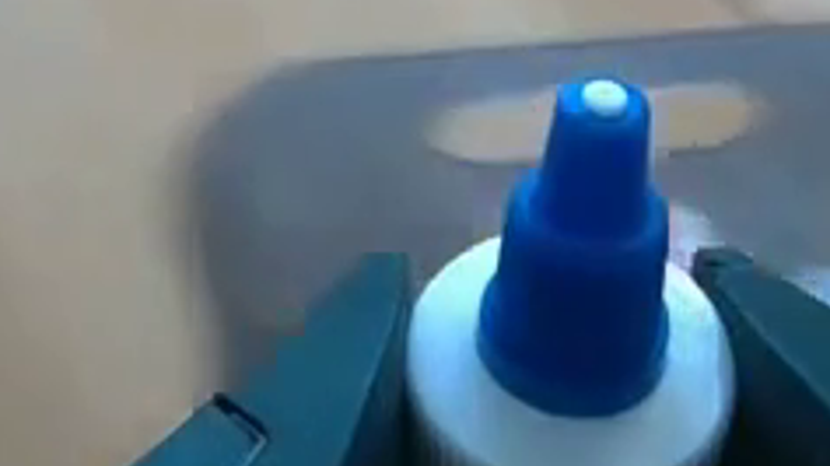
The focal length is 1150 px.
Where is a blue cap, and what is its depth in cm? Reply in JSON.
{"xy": [569, 303], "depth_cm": 8.1}
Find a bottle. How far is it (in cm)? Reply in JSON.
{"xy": [569, 376], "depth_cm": 8.3}
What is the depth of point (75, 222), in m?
0.269
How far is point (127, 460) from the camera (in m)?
0.235
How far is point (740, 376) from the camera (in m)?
0.095
